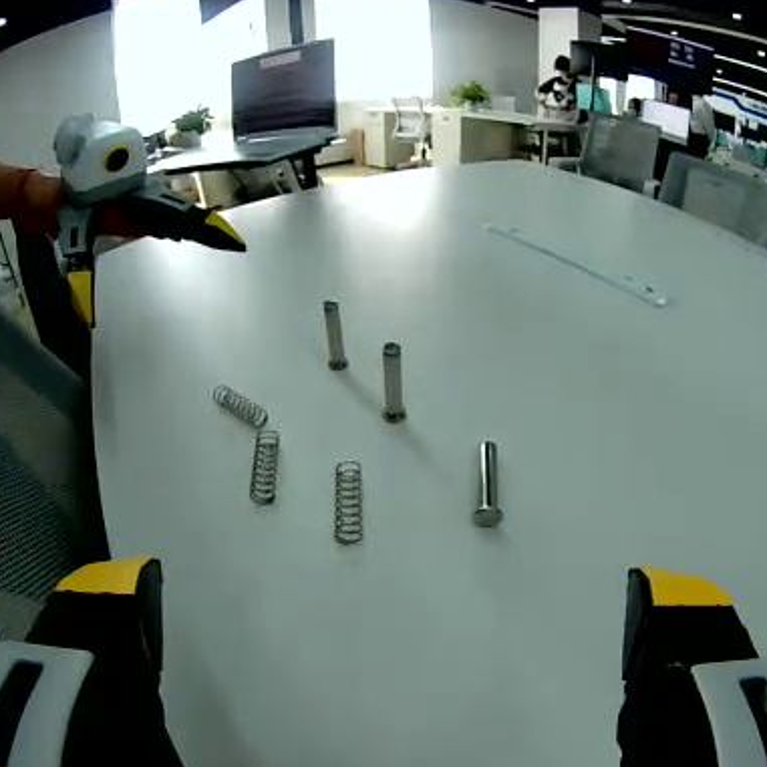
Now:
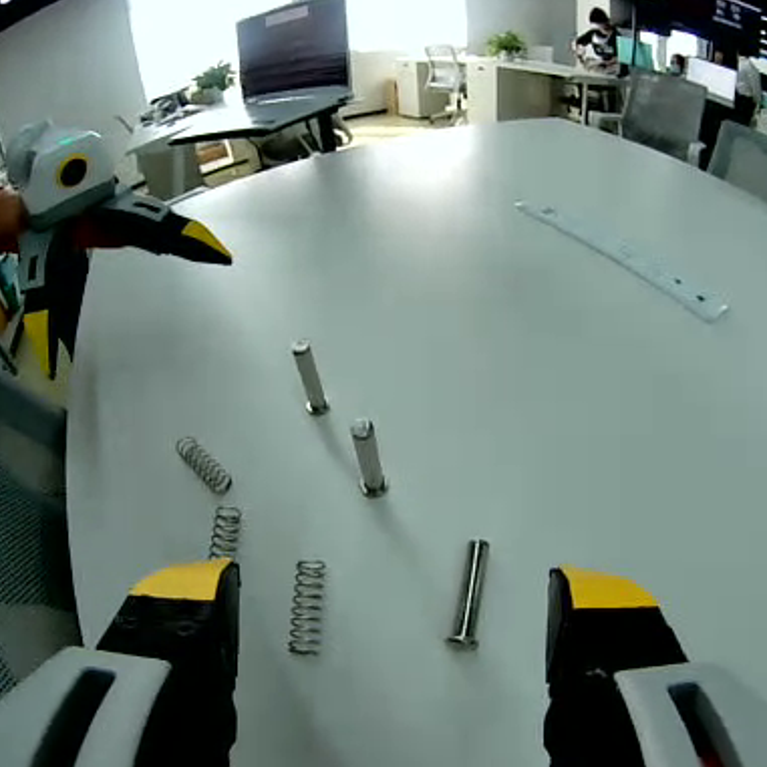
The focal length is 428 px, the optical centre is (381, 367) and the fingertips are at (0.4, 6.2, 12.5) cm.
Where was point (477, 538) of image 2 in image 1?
[486, 440]
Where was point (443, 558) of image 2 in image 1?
[461, 463]
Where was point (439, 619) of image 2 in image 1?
[462, 506]
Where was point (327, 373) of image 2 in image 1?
[345, 334]
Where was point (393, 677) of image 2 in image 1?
[429, 553]
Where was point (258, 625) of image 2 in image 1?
[305, 522]
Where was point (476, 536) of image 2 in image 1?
[484, 439]
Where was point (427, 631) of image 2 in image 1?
[453, 516]
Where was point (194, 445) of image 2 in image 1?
[229, 392]
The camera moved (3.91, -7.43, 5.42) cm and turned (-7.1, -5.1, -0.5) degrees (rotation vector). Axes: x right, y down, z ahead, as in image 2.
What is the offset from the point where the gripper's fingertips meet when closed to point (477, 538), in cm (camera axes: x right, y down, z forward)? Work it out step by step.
Match in image 1: (486, 440)
Lens distortion: small
With the camera's turn undone = (486, 440) rotated by (7.1, 5.1, 0.5) degrees = (525, 389)
Shift in y = 389 - 538 = -149 px
Pixels from centre = 389 - 367 = 22 px
Depth = (focal length · move down - pixels from centre · move ahead) / shift = (428 · (-7.43) - 22 · 5.42) / (-149) = (-3180.04 - 119.24) / (-149) = -3299.28 / (-149) = 22.1 cm
Right of the camera ≈ 5.4 cm
Down from the camera ≈ 9.6 cm
From the fingertips = (right, down, depth) - fingertips = (5.4, 9.6, 22.1) - (0.4, 6.2, 12.5) = (5.0, 3.4, 9.6) cm
Would closing now pinch that exact spot? no
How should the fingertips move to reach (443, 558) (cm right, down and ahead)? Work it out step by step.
Match in image 1: (461, 463)
Lens distortion: too large to triangulate
Depth ≈ 21.1 cm
Right of the camera ≈ 3.3 cm
Down from the camera ≈ 10.2 cm
From the fingertips = (right, down, depth) - fingertips = (3.3, 10.2, 21.1) - (0.4, 6.2, 12.5) = (2.9, 4.0, 8.6) cm
Would closing now pinch that exact spot? no
